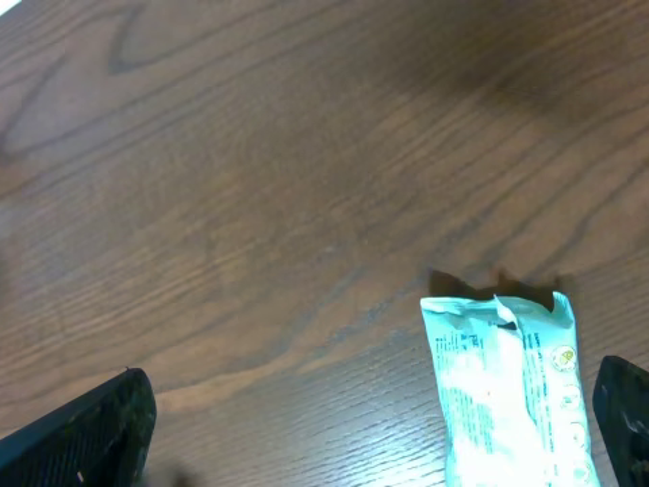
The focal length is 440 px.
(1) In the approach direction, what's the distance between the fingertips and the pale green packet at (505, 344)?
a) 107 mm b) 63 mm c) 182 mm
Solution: a
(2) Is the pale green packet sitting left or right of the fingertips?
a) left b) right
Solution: b
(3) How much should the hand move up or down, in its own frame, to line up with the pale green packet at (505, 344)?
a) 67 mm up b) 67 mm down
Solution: b
